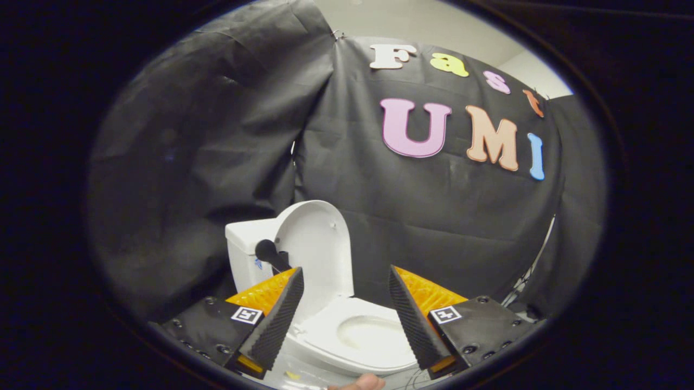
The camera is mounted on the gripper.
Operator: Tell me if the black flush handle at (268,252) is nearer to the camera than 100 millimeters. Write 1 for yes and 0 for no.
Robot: 0
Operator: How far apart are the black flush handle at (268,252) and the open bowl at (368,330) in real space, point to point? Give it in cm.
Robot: approx. 43.2 centimeters
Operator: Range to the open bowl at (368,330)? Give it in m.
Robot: approx. 0.407 meters
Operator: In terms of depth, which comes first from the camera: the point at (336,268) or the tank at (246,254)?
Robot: the tank at (246,254)
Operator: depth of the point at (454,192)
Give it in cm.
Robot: approx. 63.1 centimeters
